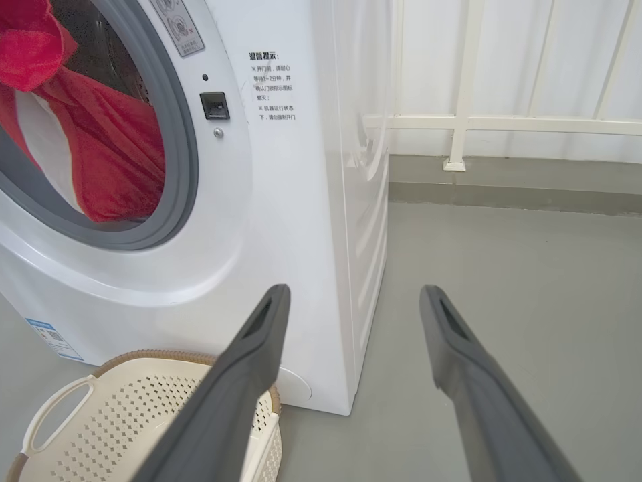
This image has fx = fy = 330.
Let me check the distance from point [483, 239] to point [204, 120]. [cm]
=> 81.7 cm
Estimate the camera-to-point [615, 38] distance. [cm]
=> 84.4 cm
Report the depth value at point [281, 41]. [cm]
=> 22.8 cm
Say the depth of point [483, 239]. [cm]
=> 89.2 cm
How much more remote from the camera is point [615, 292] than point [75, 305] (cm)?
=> 15.1 cm
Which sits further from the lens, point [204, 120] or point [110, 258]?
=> Point [110, 258]
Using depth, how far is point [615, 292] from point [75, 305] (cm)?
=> 104.2 cm
